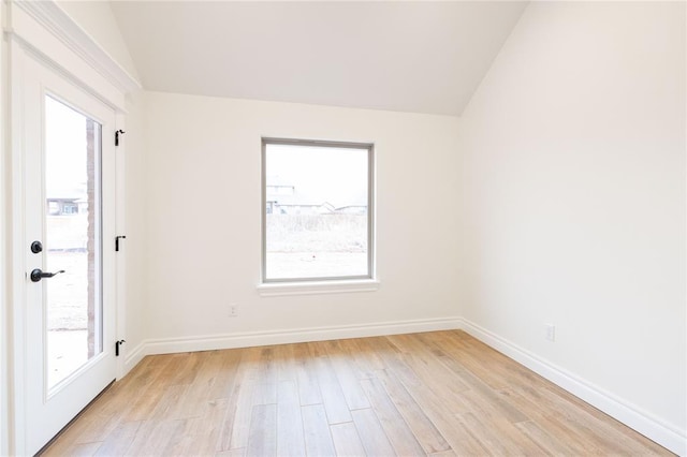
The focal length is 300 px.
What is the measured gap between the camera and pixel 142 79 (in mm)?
2588

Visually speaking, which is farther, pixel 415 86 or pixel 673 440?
pixel 415 86

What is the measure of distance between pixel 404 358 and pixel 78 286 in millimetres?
2465

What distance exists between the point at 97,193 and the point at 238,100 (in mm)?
1439

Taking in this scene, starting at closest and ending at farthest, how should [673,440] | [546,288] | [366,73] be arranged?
[673,440] < [546,288] < [366,73]

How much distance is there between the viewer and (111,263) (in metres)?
2.19

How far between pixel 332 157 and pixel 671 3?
2.54 metres

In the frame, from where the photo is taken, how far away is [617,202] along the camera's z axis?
6.09 feet

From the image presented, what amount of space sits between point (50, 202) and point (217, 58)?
166cm

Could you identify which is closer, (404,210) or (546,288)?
(546,288)

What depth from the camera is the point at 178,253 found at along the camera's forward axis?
2.77 metres

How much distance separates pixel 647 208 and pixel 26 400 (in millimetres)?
3434

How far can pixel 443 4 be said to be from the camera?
2.40 meters

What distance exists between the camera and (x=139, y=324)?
2619 millimetres

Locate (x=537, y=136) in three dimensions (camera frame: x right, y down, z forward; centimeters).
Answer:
(156, -74, 241)

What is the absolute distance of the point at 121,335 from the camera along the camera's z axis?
231 centimetres

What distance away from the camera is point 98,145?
6.80 ft

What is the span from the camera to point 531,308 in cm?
249

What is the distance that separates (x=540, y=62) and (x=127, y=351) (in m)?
4.04

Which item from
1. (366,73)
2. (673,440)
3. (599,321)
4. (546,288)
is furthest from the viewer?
(366,73)

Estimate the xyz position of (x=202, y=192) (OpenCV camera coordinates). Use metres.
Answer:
(-1.32, -0.34, 2.79)

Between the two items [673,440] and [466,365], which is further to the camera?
[466,365]

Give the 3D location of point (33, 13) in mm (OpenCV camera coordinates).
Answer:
(-1497, -1040, 1445)
